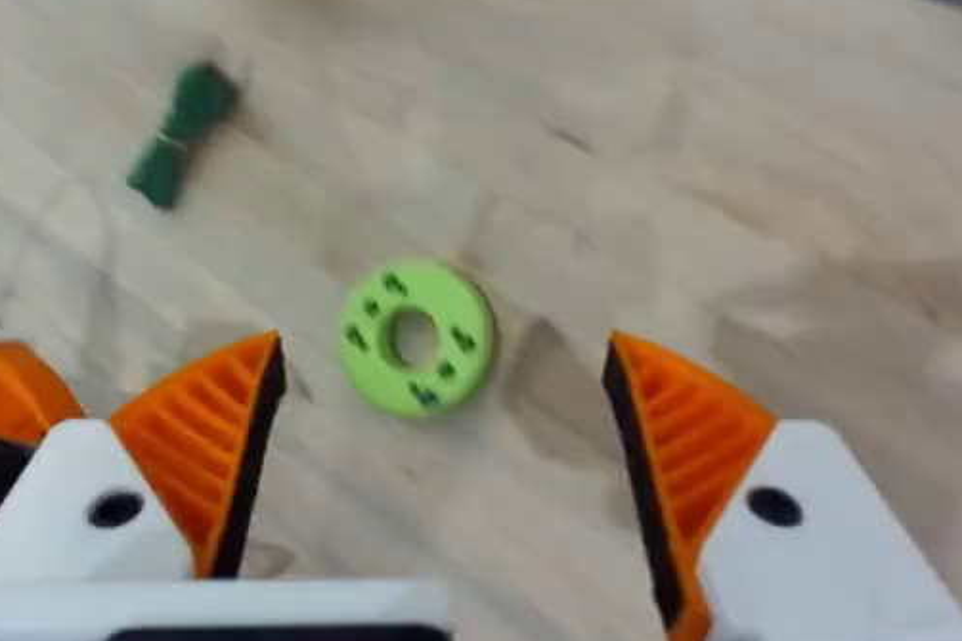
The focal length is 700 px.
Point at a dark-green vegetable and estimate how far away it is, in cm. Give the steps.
Location: (178, 132)
Opposite edges: (143, 194), (220, 71)
Size in the image = sqrt((220 - 143)**2 + (194 - 71)**2) = 145 px
Physical size ~ 9.4 cm
Depth = focal length * physical size / size in the image = 700 * 9.4 / 145 = 45.4 cm
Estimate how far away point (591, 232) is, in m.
0.367
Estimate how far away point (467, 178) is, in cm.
39.2
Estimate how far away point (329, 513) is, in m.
0.436
